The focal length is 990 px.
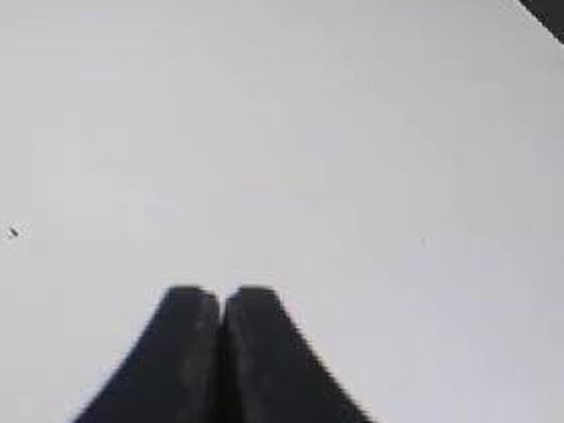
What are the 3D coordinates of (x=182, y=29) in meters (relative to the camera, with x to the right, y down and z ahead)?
(-0.055, -0.100, 0.537)

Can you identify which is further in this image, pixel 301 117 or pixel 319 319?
pixel 301 117

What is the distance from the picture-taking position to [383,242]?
0.395 metres

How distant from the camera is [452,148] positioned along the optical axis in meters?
0.447

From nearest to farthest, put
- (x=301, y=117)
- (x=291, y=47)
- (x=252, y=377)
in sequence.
(x=252, y=377) → (x=301, y=117) → (x=291, y=47)

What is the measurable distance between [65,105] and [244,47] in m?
0.104

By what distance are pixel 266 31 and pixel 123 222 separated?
17.6 centimetres

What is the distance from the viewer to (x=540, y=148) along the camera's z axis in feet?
1.470

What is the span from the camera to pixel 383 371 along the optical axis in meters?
0.343

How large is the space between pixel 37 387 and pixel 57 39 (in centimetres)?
24.8

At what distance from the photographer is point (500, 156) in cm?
44.2

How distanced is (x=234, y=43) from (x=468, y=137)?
141 mm

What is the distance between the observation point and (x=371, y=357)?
0.347m

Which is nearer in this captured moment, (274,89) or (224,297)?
(224,297)

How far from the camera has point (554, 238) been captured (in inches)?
15.69

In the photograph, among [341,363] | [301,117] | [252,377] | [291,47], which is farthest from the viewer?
[291,47]

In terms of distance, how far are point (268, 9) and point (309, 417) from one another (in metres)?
0.488

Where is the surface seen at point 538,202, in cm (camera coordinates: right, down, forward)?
(10.4, -0.4, 41.7)

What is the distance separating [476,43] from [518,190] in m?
0.127

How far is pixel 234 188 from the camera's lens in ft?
1.385

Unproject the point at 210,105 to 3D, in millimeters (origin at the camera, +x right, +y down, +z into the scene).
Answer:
(-34, -51, 474)

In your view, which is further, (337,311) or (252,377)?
(337,311)

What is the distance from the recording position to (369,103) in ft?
1.561
